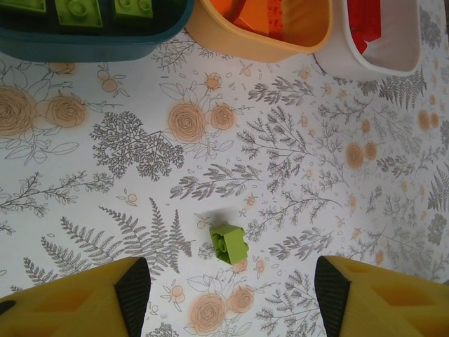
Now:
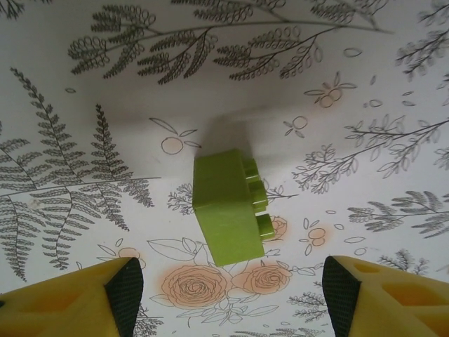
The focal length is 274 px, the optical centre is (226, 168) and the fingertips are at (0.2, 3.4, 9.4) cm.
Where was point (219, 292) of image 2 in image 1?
[221, 315]
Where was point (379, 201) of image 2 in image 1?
[278, 243]
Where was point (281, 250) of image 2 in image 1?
[247, 276]
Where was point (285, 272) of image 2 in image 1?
[251, 292]
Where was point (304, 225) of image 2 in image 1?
[253, 260]
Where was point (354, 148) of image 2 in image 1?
[263, 219]
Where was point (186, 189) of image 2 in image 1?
[205, 245]
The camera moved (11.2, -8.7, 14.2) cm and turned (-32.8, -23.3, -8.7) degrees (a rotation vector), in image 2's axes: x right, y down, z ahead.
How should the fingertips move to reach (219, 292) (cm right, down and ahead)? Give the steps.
In image 1: (221, 315)
Lens distortion: small
Without the rotation = (221, 315) rotated by (32.8, 23.3, 8.7) degrees = (324, 154)
Shift in y = 154 - 292 = -138 px
Pixels from centre = 154 - 168 = -14 px
Depth = (focal length * move down - pixels from centre * move ahead) / shift = (274 * (-8.7) - (-14) * 14.2) / (-138) = (-2383.8 - (-198.8)) / (-138) = -2185 / (-138) = 15.8 cm
Right of the camera = (x - centre x) * depth / focal length = (219 - 226) * 15.8 / 274 = -0.4 cm
Down from the camera = (y - centre y) * depth / focal length = (292 - 168) * 15.8 / 274 = 7.2 cm
Offset = (right, down, depth) - fingertips = (-0.4, 7.2, 15.8) - (0.2, 3.4, 9.4) = (-0.6, 3.8, 6.4) cm
Would closing now pinch that exact spot? no
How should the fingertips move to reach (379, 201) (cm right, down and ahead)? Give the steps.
In image 1: (278, 243)
Lens distortion: small
Without the rotation = (278, 243) rotated by (32.8, 23.3, 8.7) degrees = (412, 97)
Shift in y = 97 - 201 = -104 px
Pixels from centre = 97 - 168 = -71 px
Depth = (focal length * move down - pixels from centre * move ahead) / shift = (274 * (-8.7) - (-71) * 14.2) / (-104) = (-2383.8 - (-1008.2)) / (-104) = -1375.6 / (-104) = 13.2 cm
Right of the camera = (x - centre x) * depth / focal length = (379 - 226) * 13.2 / 274 = 7.4 cm
Down from the camera = (y - centre y) * depth / focal length = (201 - 168) * 13.2 / 274 = 1.6 cm
Offset = (right, down, depth) - fingertips = (7.4, 1.6, 13.2) - (0.2, 3.4, 9.4) = (7.2, -1.8, 3.8) cm
Would closing now pinch that exact spot? no
